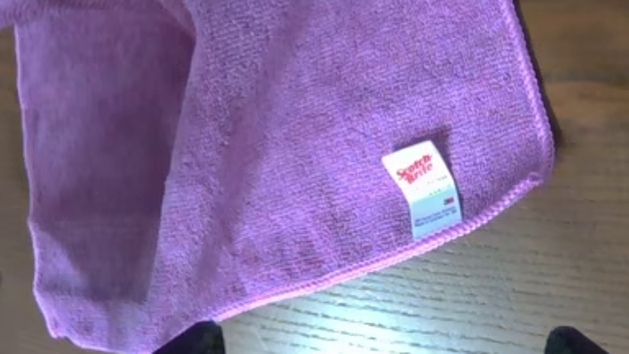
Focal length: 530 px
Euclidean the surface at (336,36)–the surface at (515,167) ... 9 cm
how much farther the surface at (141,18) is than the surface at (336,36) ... 4 cm
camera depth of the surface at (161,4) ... 25 cm
